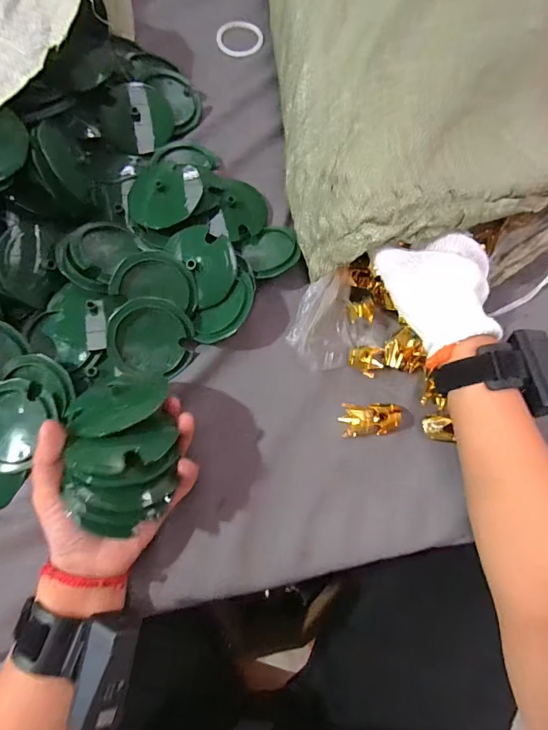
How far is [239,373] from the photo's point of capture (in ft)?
1.236

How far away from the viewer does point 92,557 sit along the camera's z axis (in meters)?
0.292

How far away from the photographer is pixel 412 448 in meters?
0.363

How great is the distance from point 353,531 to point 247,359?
0.582ft

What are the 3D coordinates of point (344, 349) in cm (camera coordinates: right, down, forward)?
(6.8, -1.5, 38.7)

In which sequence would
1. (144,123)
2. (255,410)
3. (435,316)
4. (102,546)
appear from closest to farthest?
1. (102,546)
2. (435,316)
3. (255,410)
4. (144,123)

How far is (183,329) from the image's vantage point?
36.9 centimetres

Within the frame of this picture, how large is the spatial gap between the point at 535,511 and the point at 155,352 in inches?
12.51

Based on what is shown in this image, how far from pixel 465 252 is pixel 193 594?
0.357m

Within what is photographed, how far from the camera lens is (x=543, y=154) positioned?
13.96 inches

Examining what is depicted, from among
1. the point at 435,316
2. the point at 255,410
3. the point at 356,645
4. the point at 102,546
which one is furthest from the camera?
the point at 356,645

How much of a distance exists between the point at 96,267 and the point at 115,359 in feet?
0.284

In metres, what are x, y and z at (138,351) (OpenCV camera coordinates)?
(-0.123, -0.012, 0.365)

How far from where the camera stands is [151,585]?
0.321 m

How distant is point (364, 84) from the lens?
0.340 metres

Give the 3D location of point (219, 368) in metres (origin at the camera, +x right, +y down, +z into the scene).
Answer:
(-0.050, 0.003, 0.375)

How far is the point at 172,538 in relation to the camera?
335 millimetres

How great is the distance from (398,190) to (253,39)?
35.2 centimetres

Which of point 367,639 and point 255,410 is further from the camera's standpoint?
point 367,639

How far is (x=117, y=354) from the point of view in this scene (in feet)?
1.195

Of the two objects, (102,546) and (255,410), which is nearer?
(102,546)

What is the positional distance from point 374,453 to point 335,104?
12.03 inches
